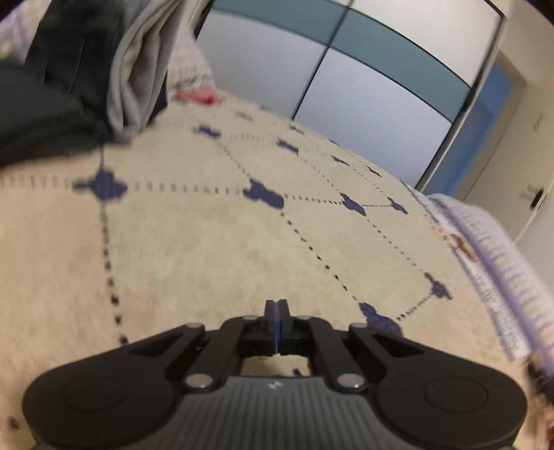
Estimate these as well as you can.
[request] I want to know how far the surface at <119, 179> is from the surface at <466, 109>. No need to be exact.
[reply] about 177 centimeters
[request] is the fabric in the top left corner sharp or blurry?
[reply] it's blurry.
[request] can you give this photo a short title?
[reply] gripper over a patterned bedspread
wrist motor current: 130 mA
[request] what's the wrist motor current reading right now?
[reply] 130 mA
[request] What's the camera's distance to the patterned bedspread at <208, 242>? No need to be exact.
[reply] about 22 centimeters
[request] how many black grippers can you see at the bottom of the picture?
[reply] there's one black gripper.
